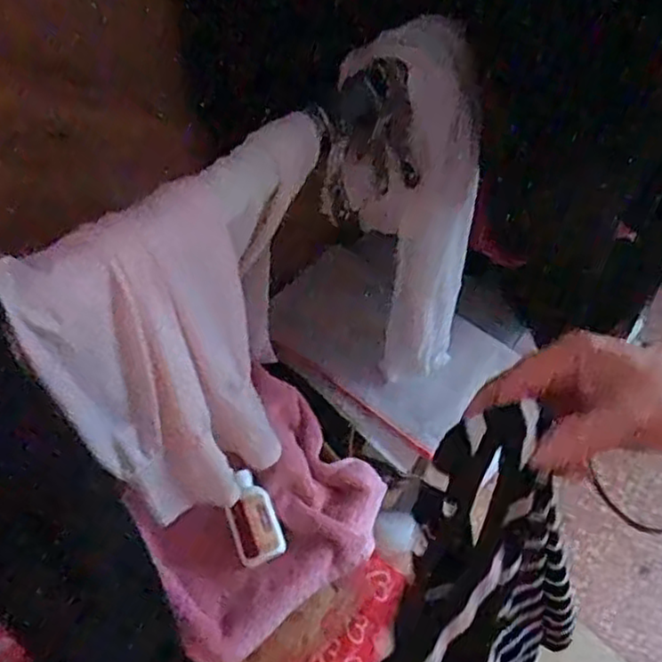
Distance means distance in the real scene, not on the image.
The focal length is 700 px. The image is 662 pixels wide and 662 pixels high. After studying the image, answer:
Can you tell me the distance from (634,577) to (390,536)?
0.558 metres

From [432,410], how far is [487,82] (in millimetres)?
433

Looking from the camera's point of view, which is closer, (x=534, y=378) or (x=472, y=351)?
(x=534, y=378)

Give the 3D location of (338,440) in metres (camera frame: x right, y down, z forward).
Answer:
(0.010, 0.140, 0.897)

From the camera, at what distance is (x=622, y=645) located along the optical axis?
124.2 centimetres

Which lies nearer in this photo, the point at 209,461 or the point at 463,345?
the point at 209,461

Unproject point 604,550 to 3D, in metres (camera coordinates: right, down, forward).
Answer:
(0.517, 0.414, 1.330)

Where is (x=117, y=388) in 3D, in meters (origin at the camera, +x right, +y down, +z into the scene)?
(-0.148, 0.040, 0.488)

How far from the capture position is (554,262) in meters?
0.872

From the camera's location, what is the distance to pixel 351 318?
2.784 ft

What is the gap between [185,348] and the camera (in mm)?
503

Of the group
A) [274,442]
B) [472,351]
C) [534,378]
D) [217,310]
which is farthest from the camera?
[472,351]

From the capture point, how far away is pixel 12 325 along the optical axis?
1.347 feet

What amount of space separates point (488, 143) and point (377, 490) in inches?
15.13

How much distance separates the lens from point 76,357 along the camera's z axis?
44.8 cm

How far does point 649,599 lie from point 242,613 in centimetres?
92.1

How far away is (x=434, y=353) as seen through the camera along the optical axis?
874 mm

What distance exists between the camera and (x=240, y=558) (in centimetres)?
71.2

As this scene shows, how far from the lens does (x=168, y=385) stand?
0.509 meters

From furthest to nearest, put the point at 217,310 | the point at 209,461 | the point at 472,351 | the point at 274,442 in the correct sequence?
the point at 472,351
the point at 274,442
the point at 209,461
the point at 217,310

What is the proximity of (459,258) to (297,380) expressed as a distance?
265 millimetres

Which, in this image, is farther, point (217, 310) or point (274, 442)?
point (274, 442)

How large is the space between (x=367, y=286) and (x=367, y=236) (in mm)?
72
